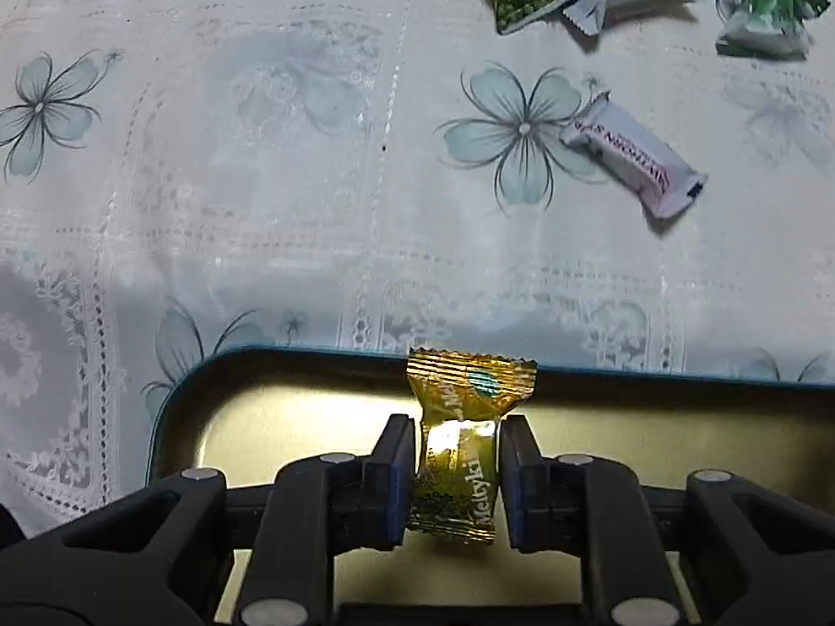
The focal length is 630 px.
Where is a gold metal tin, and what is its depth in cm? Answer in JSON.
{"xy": [287, 408], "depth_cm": 22.9}
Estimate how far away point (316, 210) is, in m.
0.262
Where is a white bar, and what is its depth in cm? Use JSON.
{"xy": [635, 154], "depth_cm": 26.7}
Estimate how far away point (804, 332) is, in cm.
26.2
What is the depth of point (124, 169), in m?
0.262
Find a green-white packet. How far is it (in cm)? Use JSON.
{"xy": [769, 3], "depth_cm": 29.9}
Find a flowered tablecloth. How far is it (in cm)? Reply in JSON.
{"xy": [203, 113], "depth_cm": 27.4}
